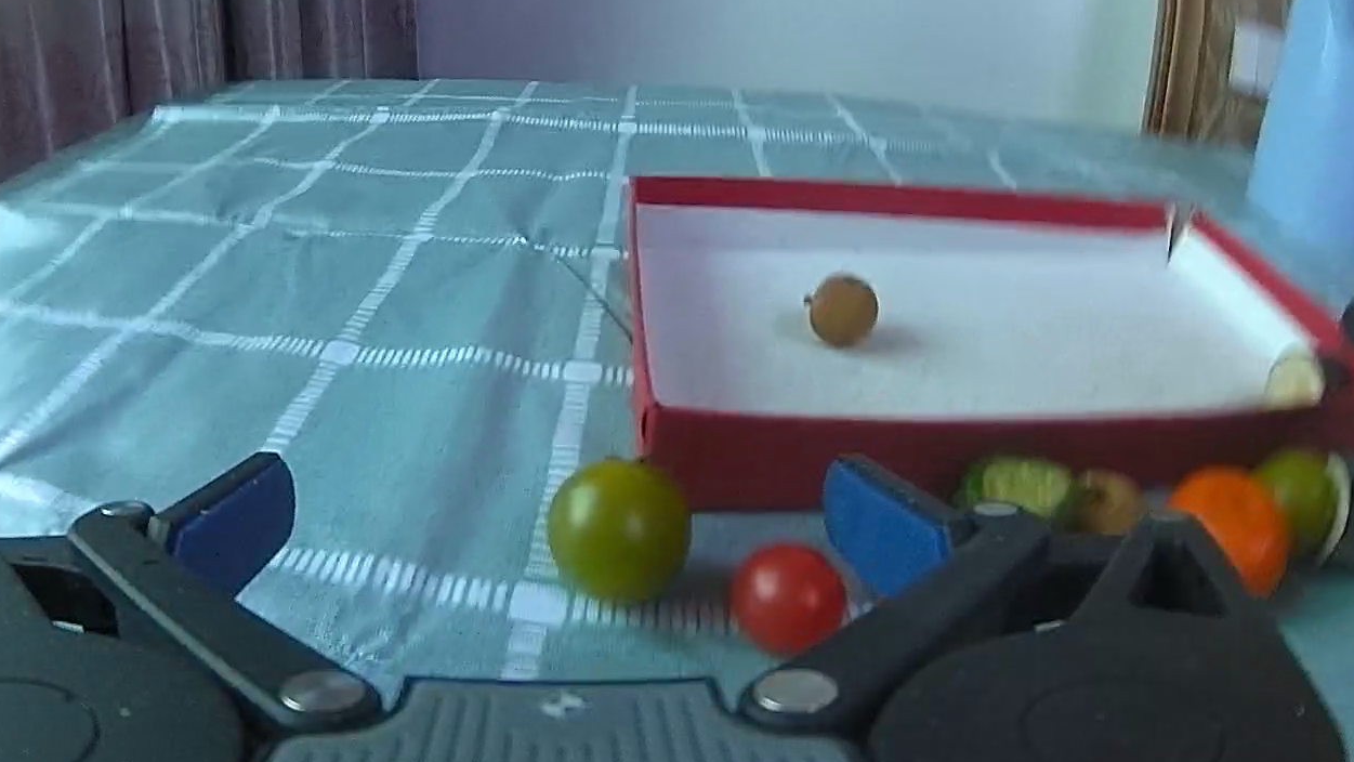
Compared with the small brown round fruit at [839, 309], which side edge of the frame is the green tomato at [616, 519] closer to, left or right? Left
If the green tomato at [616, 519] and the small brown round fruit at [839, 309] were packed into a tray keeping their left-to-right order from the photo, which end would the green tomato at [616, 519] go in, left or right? Left
